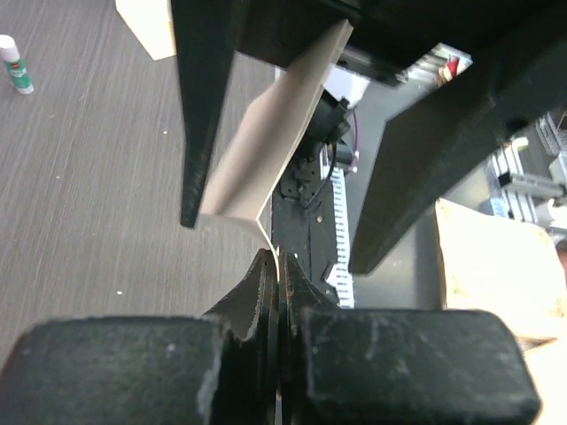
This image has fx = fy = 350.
### At what distance from the camera does the surface at (341, 64) appear?
~15.1 cm

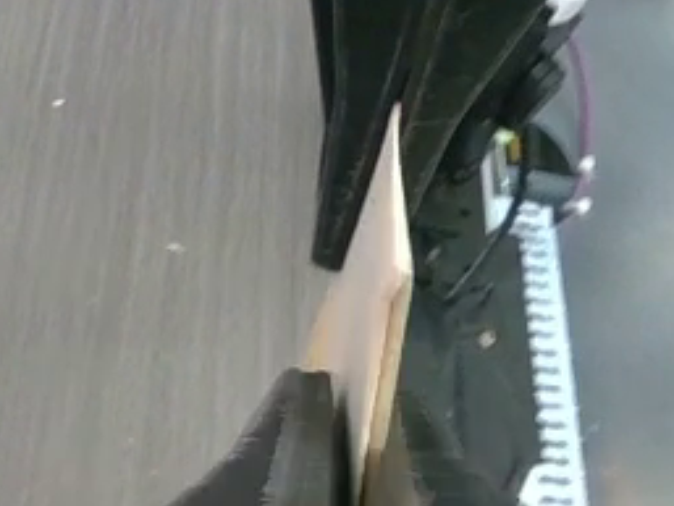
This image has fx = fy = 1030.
### At what distance from the camera does the surface at (187, 74) appear?
~61.0 cm

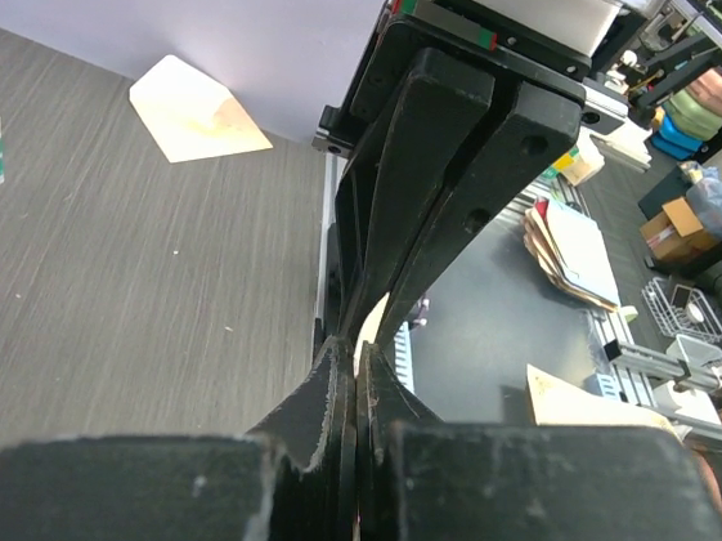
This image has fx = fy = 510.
### At what distance from the camera does the surface at (222, 107) appear?
~74.6 cm

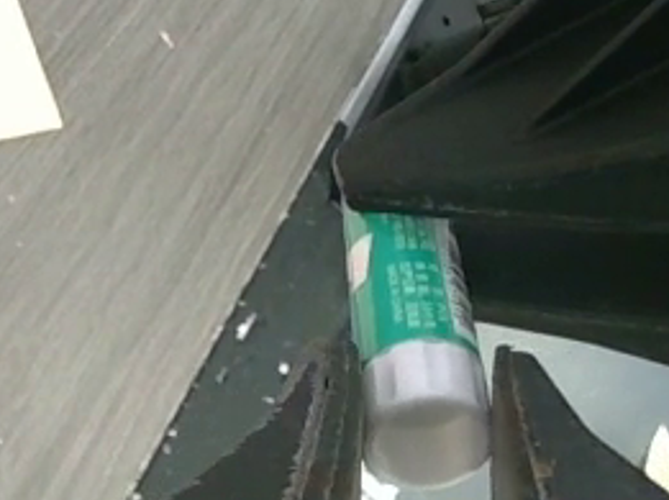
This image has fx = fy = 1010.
### At what distance from the camera does the surface at (516, 396) appear?
~11.8 cm

